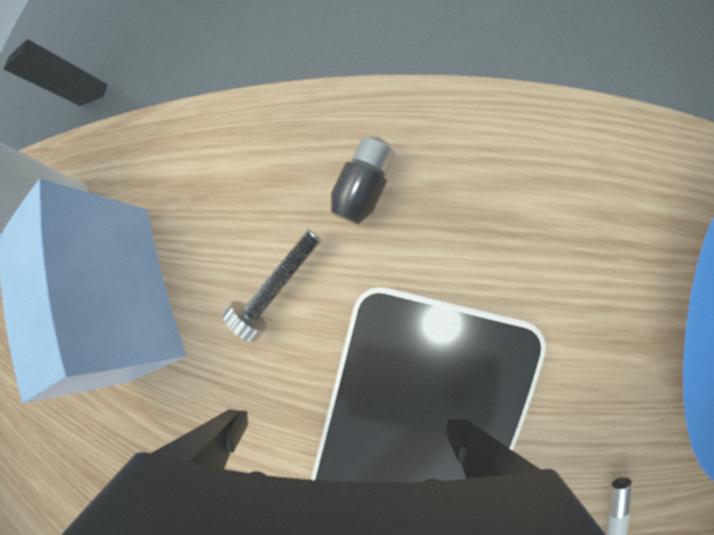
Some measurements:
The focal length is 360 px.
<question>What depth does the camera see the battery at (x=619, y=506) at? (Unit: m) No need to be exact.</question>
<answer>0.10m</answer>
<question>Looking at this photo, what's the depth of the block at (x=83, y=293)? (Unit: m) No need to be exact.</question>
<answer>0.12m</answer>
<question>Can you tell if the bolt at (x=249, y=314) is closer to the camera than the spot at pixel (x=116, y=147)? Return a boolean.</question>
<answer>True</answer>
